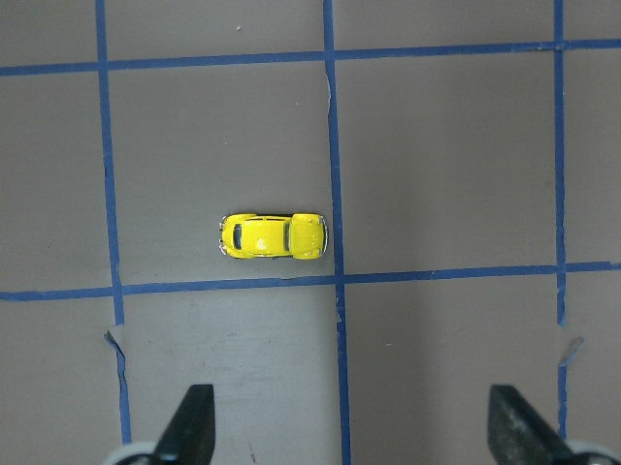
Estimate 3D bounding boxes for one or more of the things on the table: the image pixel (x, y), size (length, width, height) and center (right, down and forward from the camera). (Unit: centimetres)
- yellow toy car: [245, 235], [11.3, 4.6, 2.7], [-4.0, 0.4, 47.8] cm

